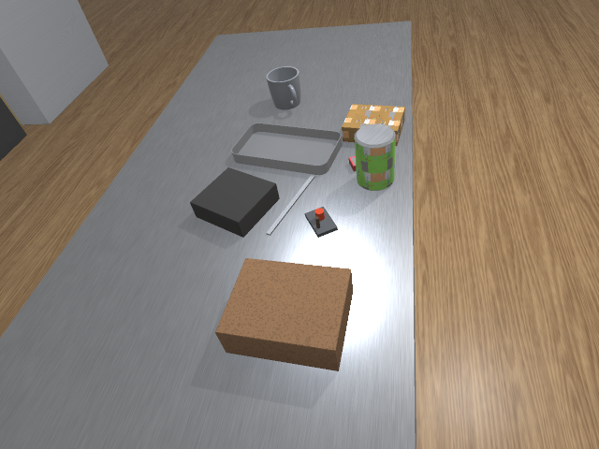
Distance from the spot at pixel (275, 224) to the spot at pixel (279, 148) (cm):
24.5 centimetres
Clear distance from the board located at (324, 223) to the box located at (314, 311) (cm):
10.7 centimetres
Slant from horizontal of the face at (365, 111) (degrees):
0°
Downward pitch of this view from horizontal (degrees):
45°
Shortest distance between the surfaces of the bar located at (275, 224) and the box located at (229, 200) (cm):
2.7 centimetres
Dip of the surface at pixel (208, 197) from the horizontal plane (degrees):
0°
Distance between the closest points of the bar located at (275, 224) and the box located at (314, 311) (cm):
10.2 centimetres
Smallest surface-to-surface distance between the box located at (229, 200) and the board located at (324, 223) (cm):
7.3 centimetres
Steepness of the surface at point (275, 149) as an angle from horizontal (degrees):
0°
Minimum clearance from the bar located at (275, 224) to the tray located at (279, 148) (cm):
0.7 centimetres
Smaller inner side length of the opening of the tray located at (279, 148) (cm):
12.2 centimetres
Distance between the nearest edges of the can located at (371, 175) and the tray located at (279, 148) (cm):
6.6 centimetres
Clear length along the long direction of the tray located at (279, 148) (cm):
22.5 centimetres
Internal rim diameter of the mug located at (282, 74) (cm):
7.5 centimetres
